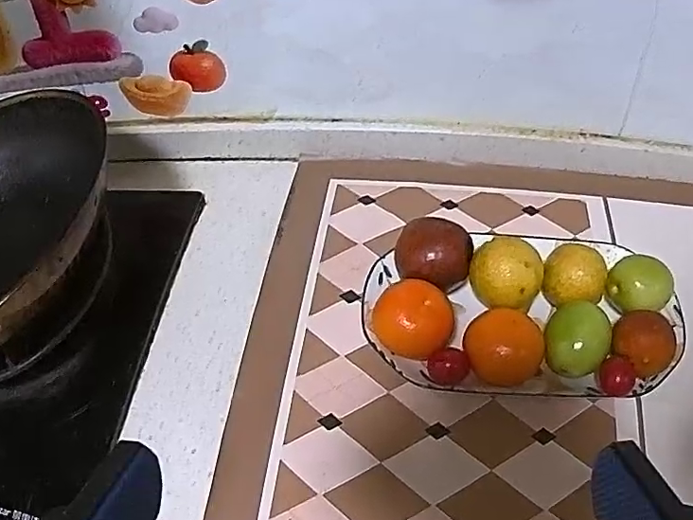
Of the left or right border of the picture, which does the green fruit at column 640, row 283 sit away from?
Left
Starting a slow downward pan at the top of the picture, which would a viewer see before the other: the red-orange fruit at column 645, row 345 or the dark red fruit at column 434, row 252?
The dark red fruit
The arm sets a ruler down so it separates the dark red fruit at column 434, row 252 from the red-orange fruit at column 645, row 345. Which side of the ruler is the red-orange fruit at column 645, row 345 on in the image, left or right?
Right
In image pixels, stepping by dx = x of the dark red fruit at column 434, row 252 minus x of the green fruit at column 640, row 283 moves you which way, left or right?
Left
Which of the red-orange fruit at column 645, row 345 or the dark red fruit at column 434, row 252 sits with a smaller gap to the image's lower border?
The red-orange fruit
